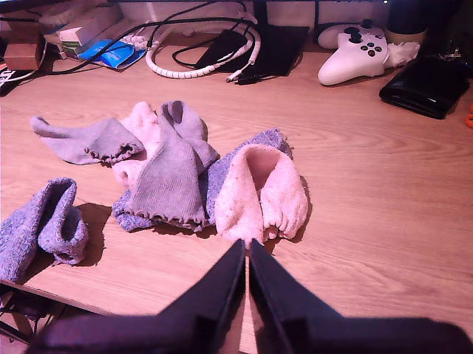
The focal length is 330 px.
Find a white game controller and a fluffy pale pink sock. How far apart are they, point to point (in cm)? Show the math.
White game controller: pixel (362, 54), depth ≈ 50.5 cm
Fluffy pale pink sock: pixel (142, 121), depth ≈ 51.4 cm
Gap across the image ≈ 34.8 cm
Depth gap = 51.4 - 50.5 = 0.9 cm
Total distance = √(gap across the image² + depth gap²) = √(34.8² + 0.9²) = 34.8 cm
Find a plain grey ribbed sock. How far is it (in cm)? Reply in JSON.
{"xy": [104, 141], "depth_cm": 46.3}
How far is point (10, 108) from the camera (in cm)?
61.6
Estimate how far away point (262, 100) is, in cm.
53.2
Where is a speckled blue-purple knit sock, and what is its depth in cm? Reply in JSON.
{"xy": [212, 177], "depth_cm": 41.7}
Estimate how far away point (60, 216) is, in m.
0.341
